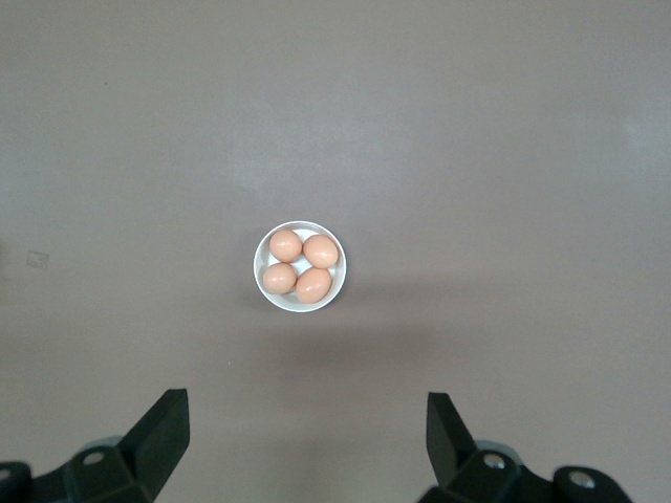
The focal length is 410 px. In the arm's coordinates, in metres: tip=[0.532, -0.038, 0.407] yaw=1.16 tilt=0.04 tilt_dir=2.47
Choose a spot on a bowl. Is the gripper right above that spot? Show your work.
Bowl: pixel (260, 267)
Where the gripper would land: (324, 276)
Offset right in the picture ≈ -0.084 m
Offset up in the picture ≈ 0.012 m
Picture right, in the arm's axes = (cos(yaw), sin(yaw)) = (cos(1.16), sin(1.16)) = (0.399, 0.917)
Picture up, in the arm's axes = (-sin(yaw), cos(yaw)) = (-0.917, 0.399)
Move = offset right * picture right + offset up * picture up = -0.084 * (0.399, 0.917) + 0.012 * (-0.917, 0.399) = (-0.045, -0.072) m
Goal = tip + move = (0.532, -0.038) + (-0.045, -0.072) = (0.487, -0.110) m
Length of the move = sqrt((-0.045)^2 + (-0.072)^2) = 0.085 m
Lined up (within 0.02 m)? 0.085 >= 0.02, so no
